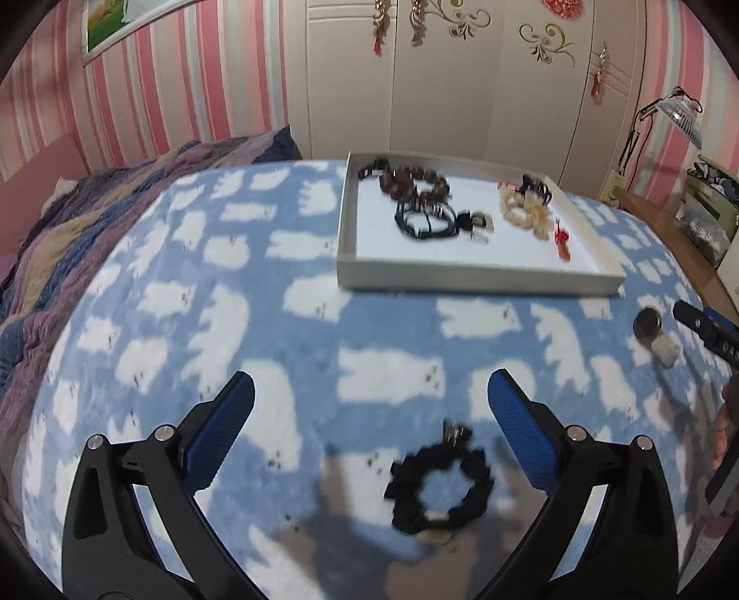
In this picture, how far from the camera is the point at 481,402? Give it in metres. 0.182
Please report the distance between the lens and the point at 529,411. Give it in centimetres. 7.7
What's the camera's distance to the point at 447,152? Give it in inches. 40.6
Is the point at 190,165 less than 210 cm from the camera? Yes
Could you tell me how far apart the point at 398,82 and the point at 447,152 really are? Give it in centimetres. 35.2
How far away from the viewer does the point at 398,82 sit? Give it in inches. 32.5
